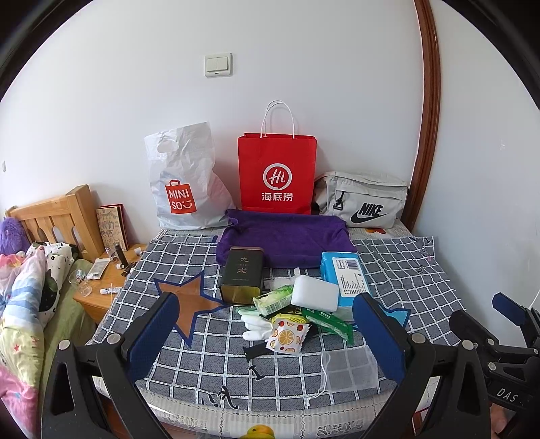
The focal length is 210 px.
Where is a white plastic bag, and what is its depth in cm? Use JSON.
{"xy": [192, 199], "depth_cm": 54.2}
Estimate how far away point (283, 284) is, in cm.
44.2
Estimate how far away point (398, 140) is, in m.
0.636
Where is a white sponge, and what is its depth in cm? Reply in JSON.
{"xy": [312, 293], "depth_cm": 33.6}
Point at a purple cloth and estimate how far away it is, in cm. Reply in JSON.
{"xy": [293, 239], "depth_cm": 59.8}
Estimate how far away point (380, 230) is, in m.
0.664
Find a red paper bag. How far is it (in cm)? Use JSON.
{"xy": [276, 165], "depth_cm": 58.0}
